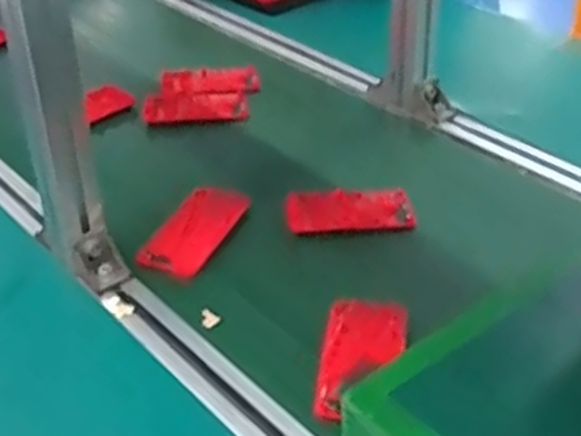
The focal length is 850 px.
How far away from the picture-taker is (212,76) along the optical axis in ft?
3.49

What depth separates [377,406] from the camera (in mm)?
496

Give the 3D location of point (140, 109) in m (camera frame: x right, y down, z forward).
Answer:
(-0.174, -0.127, 0.994)

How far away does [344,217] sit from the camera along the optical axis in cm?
81.7

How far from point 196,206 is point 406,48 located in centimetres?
31.6

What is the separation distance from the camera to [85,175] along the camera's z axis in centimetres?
72.4

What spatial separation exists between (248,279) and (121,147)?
247 millimetres

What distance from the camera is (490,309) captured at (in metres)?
0.55

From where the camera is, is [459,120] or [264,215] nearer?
[264,215]

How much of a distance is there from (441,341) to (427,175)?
1.455 ft

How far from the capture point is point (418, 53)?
96.0 cm

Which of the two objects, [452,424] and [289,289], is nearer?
[452,424]

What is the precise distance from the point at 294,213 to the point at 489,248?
0.24 m

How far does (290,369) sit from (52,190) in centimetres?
27.7

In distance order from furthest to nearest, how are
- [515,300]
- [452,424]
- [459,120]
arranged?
[459,120], [515,300], [452,424]

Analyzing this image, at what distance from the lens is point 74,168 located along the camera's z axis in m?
0.72

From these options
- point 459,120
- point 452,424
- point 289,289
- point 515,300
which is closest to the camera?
point 452,424

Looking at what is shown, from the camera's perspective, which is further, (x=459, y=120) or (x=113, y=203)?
(x=459, y=120)

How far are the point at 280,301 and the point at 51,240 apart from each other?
218 millimetres

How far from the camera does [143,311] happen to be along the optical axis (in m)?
0.73

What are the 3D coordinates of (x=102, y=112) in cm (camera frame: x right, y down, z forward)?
(-22.5, -12.7, 102.5)

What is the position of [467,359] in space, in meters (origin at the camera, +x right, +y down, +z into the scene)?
(0.107, 0.084, 0.518)

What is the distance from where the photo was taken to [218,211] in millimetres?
822
